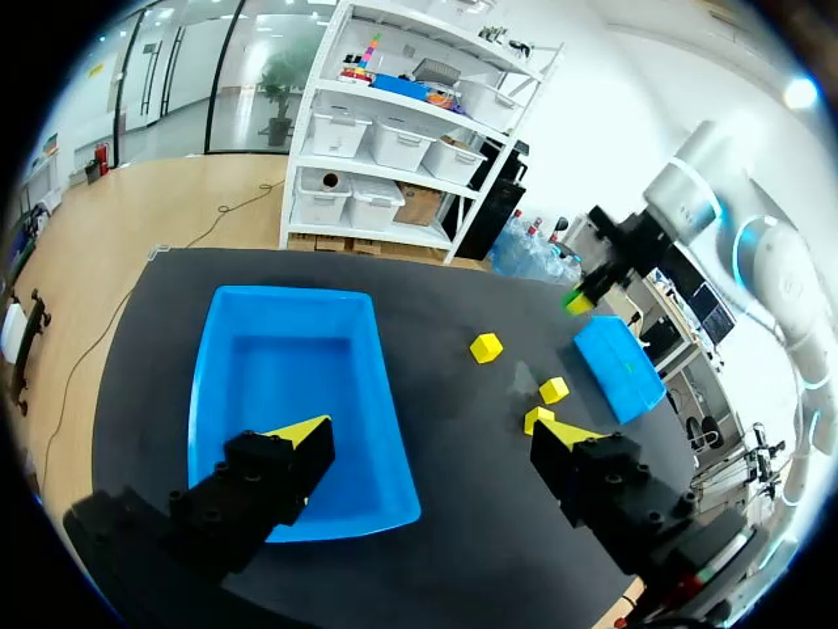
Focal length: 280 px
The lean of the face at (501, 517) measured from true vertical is 90°.
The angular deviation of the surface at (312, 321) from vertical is 2°.
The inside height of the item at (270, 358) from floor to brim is 6.7 cm.
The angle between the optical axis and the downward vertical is 48°.
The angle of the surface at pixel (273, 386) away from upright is 90°.
